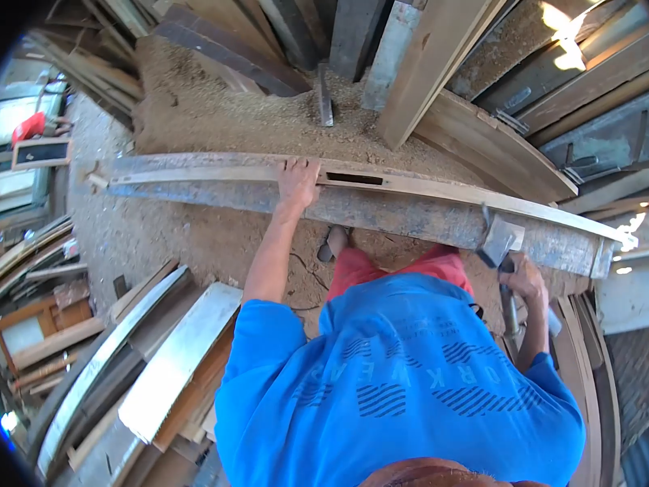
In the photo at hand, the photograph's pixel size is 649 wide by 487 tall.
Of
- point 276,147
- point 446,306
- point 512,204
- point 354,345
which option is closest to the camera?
point 354,345

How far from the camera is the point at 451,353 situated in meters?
0.263

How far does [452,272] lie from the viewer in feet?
1.986

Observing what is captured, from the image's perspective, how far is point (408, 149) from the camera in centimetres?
102.0

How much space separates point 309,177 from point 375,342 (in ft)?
1.218

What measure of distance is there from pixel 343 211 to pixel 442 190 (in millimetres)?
271

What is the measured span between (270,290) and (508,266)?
489 millimetres

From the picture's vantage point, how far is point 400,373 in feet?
0.768

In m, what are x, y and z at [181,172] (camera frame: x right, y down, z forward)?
(-0.436, -0.213, 0.645)

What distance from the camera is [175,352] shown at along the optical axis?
41.78 inches

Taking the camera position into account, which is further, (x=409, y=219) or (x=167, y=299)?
(x=167, y=299)

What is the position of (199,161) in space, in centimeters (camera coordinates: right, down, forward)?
(-42.5, -27.7, 74.0)

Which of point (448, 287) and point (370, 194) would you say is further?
point (370, 194)

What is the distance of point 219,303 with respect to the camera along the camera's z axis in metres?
1.358

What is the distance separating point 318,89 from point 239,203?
24.94 inches

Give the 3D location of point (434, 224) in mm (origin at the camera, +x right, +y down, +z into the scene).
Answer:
(300, -52, 636)

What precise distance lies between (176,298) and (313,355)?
5.104 feet

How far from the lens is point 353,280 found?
685 mm

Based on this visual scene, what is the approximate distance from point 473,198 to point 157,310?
1856 millimetres

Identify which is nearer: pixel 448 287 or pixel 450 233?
pixel 448 287

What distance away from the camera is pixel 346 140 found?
1036mm

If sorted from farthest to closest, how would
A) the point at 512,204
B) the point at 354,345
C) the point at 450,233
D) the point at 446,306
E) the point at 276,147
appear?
the point at 276,147
the point at 450,233
the point at 512,204
the point at 446,306
the point at 354,345

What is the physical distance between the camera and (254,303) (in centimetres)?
41.0
